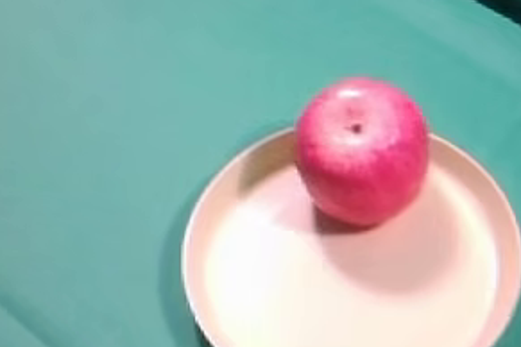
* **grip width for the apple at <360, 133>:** 70mm
